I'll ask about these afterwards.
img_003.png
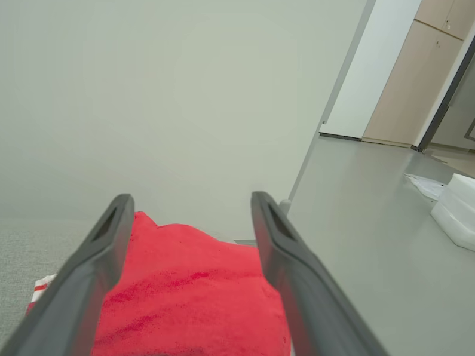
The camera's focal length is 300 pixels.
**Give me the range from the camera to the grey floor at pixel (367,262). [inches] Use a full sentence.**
The estimated depth of the grey floor at pixel (367,262) from the camera is 52.2in.

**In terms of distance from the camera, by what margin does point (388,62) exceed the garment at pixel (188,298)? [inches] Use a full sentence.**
How much farther point (388,62) is than the garment at pixel (188,298) from the camera: 104.7in.

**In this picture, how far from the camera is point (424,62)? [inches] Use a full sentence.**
The z-distance from the camera to point (424,62) is 121.4in.

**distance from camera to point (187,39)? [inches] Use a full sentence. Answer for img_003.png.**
Seen from the camera, point (187,39) lies at a depth of 25.5in.

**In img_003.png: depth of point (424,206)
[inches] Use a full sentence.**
The depth of point (424,206) is 84.0in.

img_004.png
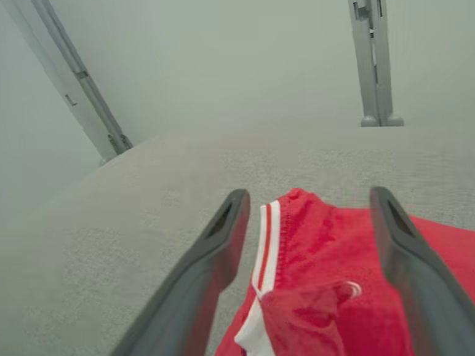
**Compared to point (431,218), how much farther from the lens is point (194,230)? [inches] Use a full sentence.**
Along the depth axis, point (194,230) lies beyond point (431,218) by 4.0in.

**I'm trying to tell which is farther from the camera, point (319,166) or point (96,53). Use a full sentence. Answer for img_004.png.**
Seen from the camera, of point (319,166) and point (96,53) the further one is point (96,53).

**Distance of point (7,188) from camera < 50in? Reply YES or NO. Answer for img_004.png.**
YES

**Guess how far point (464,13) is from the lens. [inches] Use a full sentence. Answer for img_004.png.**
Seen from the camera, point (464,13) lies at a depth of 19.8in.

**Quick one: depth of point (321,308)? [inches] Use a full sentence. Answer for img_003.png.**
Point (321,308) has a depth from the camera of 2.7in.

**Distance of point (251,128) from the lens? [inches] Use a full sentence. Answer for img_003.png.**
In camera coordinates, point (251,128) has a depth of 32.6in.

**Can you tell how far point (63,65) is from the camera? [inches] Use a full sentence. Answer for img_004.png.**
The distance from the camera to point (63,65) is 45.7in.

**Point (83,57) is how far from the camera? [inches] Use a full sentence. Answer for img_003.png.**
Along the camera's viewing axis, point (83,57) is 22.5in out.

